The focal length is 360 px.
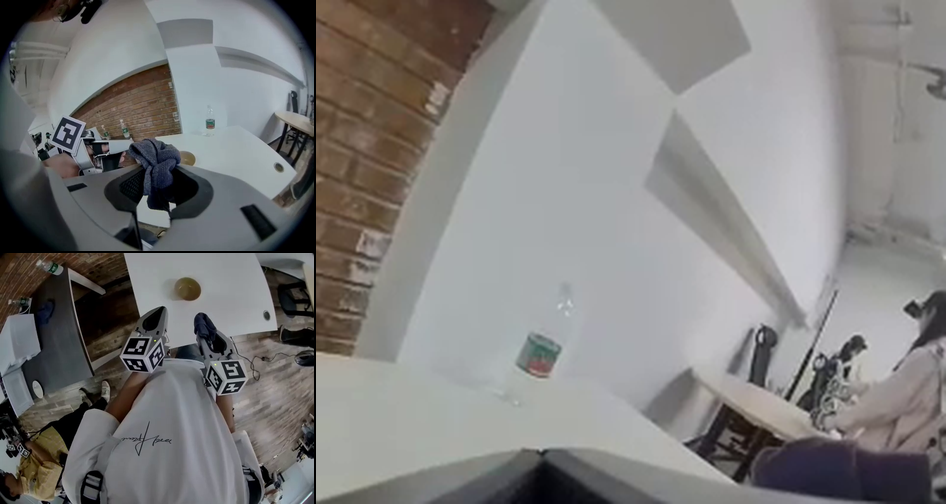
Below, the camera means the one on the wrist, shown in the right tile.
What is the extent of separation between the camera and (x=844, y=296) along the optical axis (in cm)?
491.4

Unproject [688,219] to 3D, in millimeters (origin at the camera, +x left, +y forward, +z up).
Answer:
(-237, 1541, 132)

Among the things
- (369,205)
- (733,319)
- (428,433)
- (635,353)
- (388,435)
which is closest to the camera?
(388,435)

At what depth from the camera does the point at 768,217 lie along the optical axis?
1.914 meters

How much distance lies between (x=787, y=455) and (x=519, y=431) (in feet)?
1.488

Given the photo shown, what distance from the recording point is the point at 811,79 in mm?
2103

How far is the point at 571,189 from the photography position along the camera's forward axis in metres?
0.668

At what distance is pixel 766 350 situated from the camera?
336.6cm

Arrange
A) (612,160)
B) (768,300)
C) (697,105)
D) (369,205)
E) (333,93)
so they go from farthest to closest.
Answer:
(768,300)
(697,105)
(612,160)
(369,205)
(333,93)

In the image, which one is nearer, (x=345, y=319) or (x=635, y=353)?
(x=345, y=319)

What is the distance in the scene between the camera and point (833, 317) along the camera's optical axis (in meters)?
4.885

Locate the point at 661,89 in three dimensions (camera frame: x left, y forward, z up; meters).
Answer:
(-0.081, 0.808, 0.367)

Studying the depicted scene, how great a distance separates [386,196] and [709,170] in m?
1.048

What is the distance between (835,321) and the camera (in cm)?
485.1

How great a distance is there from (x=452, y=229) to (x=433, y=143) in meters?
0.215

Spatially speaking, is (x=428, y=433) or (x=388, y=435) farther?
(x=428, y=433)

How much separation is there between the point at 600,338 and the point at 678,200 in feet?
1.985

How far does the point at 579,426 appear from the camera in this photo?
59.4cm

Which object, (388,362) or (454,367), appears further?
(454,367)

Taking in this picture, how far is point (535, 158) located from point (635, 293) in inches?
34.57

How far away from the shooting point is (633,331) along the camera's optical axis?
146.7 cm

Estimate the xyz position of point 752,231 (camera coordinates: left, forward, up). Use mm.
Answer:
(-612, 1874, 103)

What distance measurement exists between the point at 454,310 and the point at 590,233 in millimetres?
322
